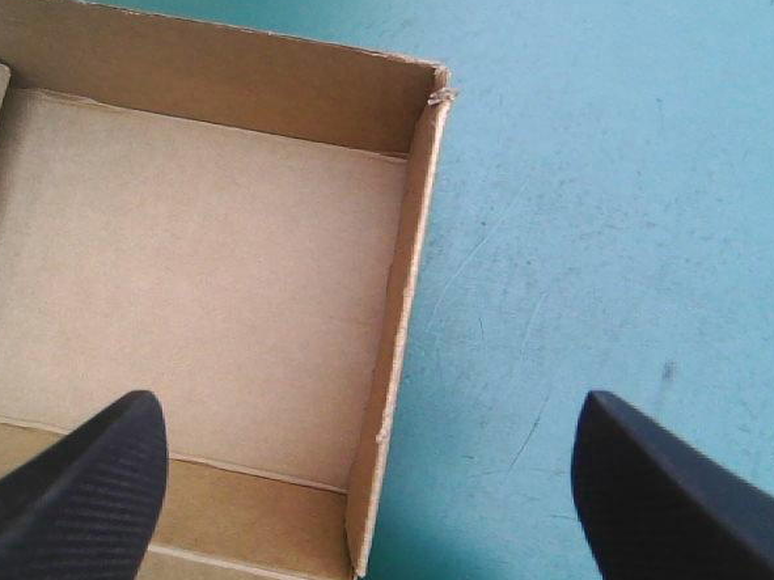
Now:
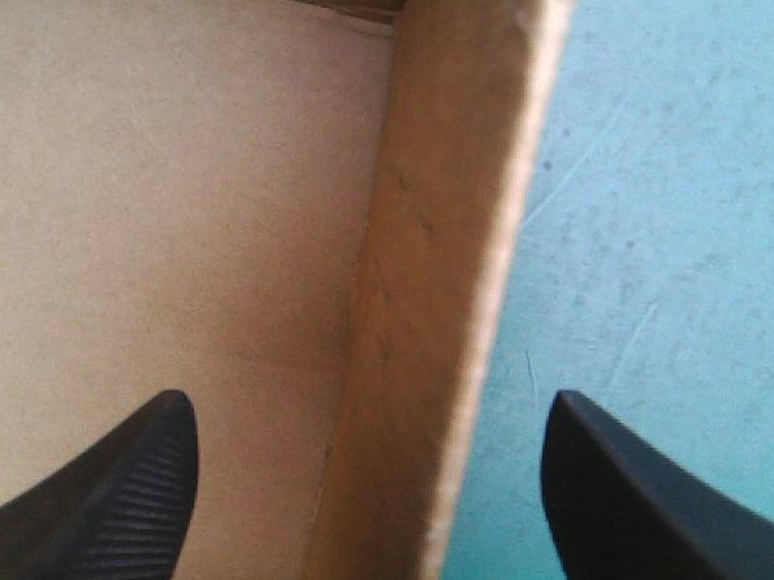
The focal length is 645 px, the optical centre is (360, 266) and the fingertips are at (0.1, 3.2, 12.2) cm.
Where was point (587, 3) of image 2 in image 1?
[496, 151]
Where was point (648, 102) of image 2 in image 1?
[530, 194]
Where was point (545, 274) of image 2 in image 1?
[486, 277]
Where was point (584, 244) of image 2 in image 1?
[505, 262]
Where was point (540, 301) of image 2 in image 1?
[484, 291]
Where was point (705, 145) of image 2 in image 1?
[561, 214]
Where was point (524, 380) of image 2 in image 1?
[479, 334]
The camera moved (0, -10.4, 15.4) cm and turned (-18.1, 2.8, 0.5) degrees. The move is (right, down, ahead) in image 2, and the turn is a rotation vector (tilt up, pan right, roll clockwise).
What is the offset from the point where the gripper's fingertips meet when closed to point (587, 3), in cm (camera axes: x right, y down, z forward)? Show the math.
Same point in image 1: (496, 151)
Lens distortion: small
With the camera's turn undone = (496, 151) rotated by (18.1, -2.8, -0.5) degrees = (475, -79)
Disparity in x = 475 - 587 = -112 px
Pixels from centre = 475 - 360 = 115 px
Depth = (focal length * move right - pixels from centre * move ahead) / disparity = (645 * 0 - 115 * 15.4) / (-112) = (0 - 1771) / (-112) = -1771 / (-112) = 15.8 cm
Right of the camera = (x - centre x) * depth / focal length = (587 - 360) * 15.8 / 645 = 5.6 cm
Down from the camera = (y - centre y) * depth / focal length = (3 - 266) * 15.8 / 645 = -6.4 cm
Offset = (right, down, depth) - fingertips = (5.6, -6.4, 15.8) - (0.1, 3.2, 12.2) = (5.5, -9.6, 3.6) cm
Would closing now pinch that exact spot? no
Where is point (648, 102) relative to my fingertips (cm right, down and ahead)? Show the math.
Same point in image 1: (530, 194)
Lens distortion: small
With the camera's turn undone = (530, 194) rotated by (18.1, -2.8, -0.5) degrees = (509, -27)
Disparity in x = 509 - 648 = -139 px
Pixels from centre = 509 - 360 = 149 px
Depth = (focal length * move right - pixels from centre * move ahead) / disparity = (645 * 0 - 149 * 15.4) / (-139) = (0 - 2294.6) / (-139) = -2294.6 / (-139) = 16.5 cm
Right of the camera = (x - centre x) * depth / focal length = (648 - 360) * 16.5 / 645 = 7.4 cm
Down from the camera = (y - centre y) * depth / focal length = (102 - 266) * 16.5 / 645 = -4.2 cm
Offset = (right, down, depth) - fingertips = (7.4, -4.2, 16.5) - (0.1, 3.2, 12.2) = (7.3, -7.4, 4.3) cm
Would closing now pinch that exact spot? no
